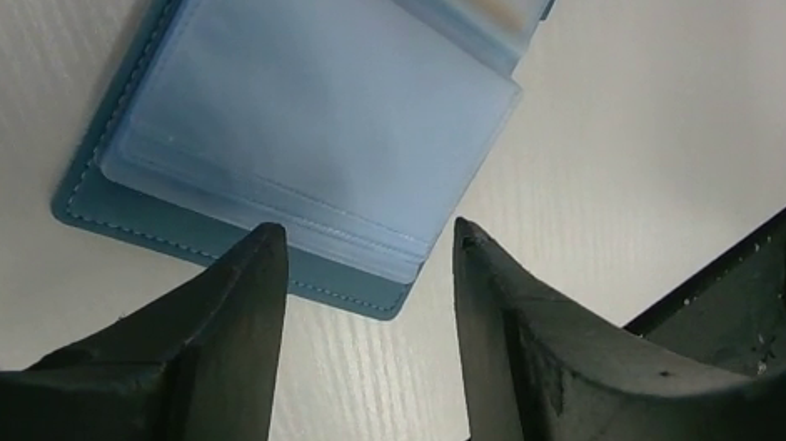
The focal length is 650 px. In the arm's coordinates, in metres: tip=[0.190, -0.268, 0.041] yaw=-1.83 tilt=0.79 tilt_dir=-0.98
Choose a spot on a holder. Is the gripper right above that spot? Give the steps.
Holder: pixel (356, 37)
Spot straight below the gripper: (323, 209)
Error right in the image ≈ 0.009 m
Error up in the image ≈ 0.043 m
Image right, in the arm's axes = (cos(yaw), sin(yaw)) = (cos(-1.83), sin(-1.83)) = (-0.256, -0.967)
Image up, in the arm's axes = (-sin(yaw), cos(yaw)) = (0.967, -0.256)
Move = error right × image right + error up × image up = 0.009 × (-0.256, -0.967) + 0.043 × (0.967, -0.256) = (0.039, -0.020) m
Target = tip + move = (0.190, -0.268) + (0.039, -0.020) = (0.229, -0.288) m
Distance to move = √(0.039² + (-0.020)²) = 0.044 m
Lined up (within 0.02 m)? 0.044 ≥ 0.02, so no
